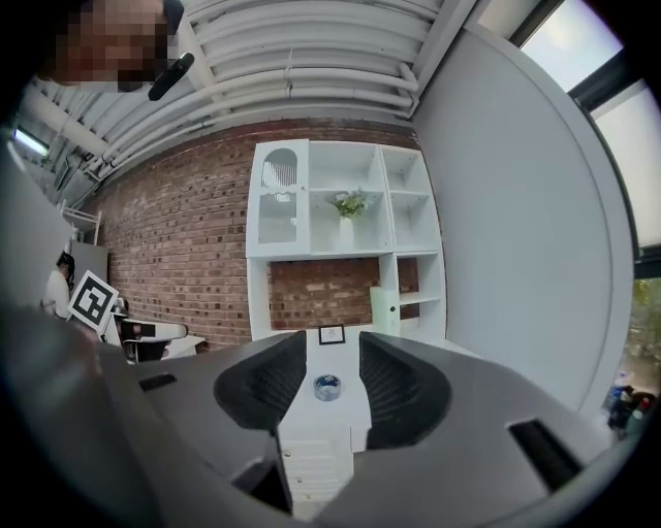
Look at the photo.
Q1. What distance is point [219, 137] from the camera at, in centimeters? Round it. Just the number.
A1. 108

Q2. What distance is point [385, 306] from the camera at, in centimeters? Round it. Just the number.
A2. 71

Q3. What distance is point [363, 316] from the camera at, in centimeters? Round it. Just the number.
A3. 102

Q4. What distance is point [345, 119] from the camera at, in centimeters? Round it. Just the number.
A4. 117

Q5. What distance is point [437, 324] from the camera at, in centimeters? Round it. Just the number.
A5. 76

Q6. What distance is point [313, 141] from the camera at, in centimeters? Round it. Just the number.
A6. 77

